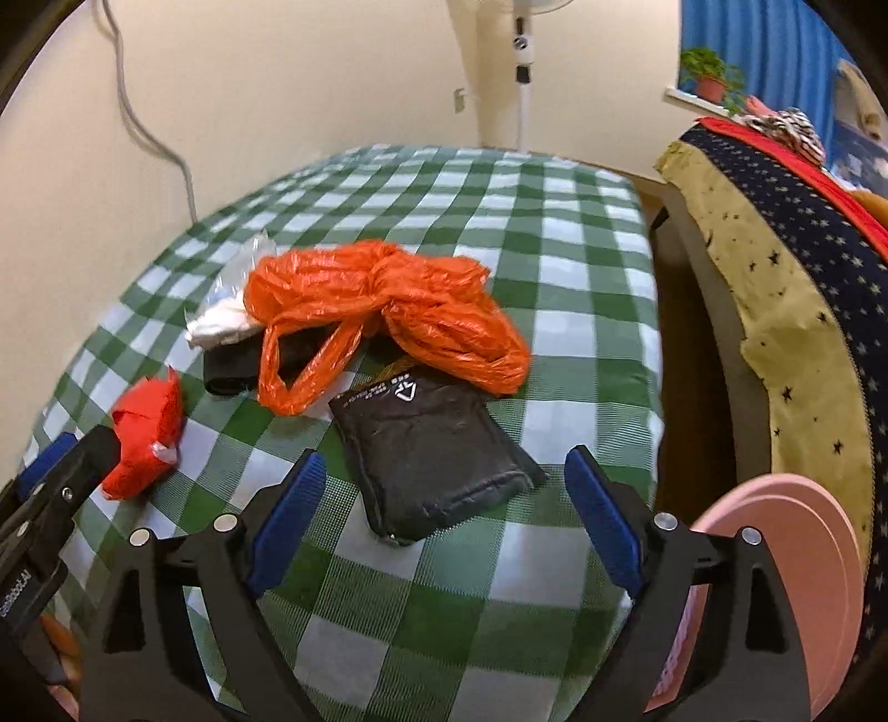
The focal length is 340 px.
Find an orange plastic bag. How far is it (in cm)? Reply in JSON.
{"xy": [388, 310], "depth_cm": 14.9}
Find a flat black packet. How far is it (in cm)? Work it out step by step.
Position in the image: (430, 455)
Endpoints: (354, 478), (490, 415)
Size in the image = √((490 − 354)² + (478 − 415)²) = 150 px
Actual size ≈ 6.4 cm
Distance from the camera = focal length × actual size / size in the image = 340 × 6.4 / 150 = 14.5 cm
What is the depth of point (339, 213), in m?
0.303
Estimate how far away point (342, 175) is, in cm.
38.0
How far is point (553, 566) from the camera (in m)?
0.101
